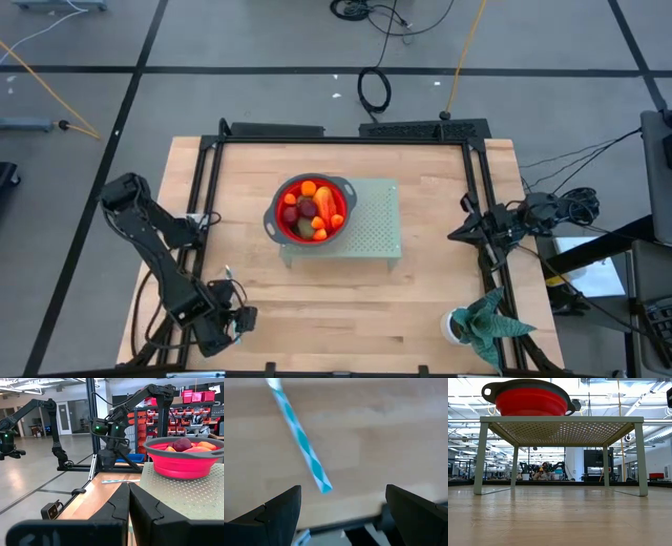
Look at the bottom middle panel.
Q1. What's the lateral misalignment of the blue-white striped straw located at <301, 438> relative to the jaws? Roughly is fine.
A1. 0.04m left

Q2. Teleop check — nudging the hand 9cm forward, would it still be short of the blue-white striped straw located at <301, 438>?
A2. nope

